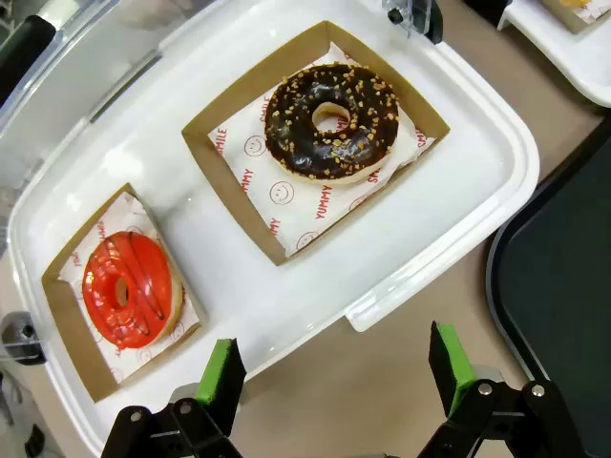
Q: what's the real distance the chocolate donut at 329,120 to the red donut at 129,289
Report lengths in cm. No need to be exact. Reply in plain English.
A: The direct distance between the chocolate donut at 329,120 and the red donut at 129,289 works out to 19 centimetres.
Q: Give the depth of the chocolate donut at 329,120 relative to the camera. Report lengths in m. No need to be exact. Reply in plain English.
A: The estimated depth of the chocolate donut at 329,120 from the camera is 0.24 metres.
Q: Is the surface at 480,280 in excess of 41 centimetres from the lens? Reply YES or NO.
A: NO
